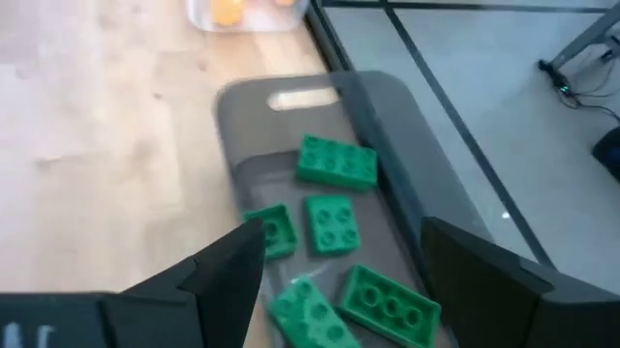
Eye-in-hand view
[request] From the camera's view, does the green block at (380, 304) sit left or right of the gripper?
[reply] Right
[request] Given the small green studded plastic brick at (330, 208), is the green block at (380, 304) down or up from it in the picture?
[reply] Down
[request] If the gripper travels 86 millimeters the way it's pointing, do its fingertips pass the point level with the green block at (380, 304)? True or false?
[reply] True
